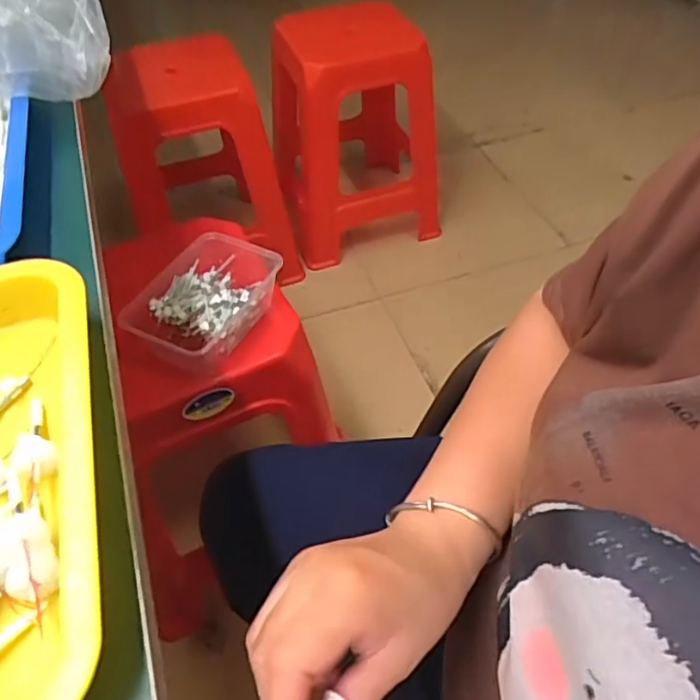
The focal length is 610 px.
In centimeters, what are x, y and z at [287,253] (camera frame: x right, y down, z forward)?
(-14.3, -22.2, 138.5)

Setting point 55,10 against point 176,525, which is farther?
point 176,525

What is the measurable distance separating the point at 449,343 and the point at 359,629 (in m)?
1.059

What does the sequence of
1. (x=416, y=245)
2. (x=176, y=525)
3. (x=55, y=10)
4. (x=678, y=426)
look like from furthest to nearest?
(x=416, y=245)
(x=176, y=525)
(x=55, y=10)
(x=678, y=426)

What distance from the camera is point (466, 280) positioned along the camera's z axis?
1.377 meters

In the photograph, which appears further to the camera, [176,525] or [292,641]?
[176,525]

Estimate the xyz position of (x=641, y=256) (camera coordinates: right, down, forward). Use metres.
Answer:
(0.137, -0.044, 0.283)

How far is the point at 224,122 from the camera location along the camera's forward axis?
3.778ft

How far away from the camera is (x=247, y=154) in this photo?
1.261 metres

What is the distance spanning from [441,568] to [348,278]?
3.649 feet

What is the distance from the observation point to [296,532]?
20.92 inches

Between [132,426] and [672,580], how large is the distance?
0.561 meters

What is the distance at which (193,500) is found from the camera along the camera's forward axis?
837mm

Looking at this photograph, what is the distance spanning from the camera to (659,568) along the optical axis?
0.746ft

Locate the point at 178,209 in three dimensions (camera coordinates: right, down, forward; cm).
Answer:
(-43.9, -36.0, 154.1)

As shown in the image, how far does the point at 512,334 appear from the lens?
0.423 meters

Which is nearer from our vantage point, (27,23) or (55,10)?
(27,23)

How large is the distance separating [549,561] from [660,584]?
0.168 feet

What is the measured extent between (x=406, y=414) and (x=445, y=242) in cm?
45.4

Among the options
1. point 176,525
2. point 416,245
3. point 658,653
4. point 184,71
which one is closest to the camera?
point 658,653

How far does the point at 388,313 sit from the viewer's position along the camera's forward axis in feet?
4.394

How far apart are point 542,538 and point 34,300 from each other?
0.307 metres

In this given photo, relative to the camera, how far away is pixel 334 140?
48.82 inches
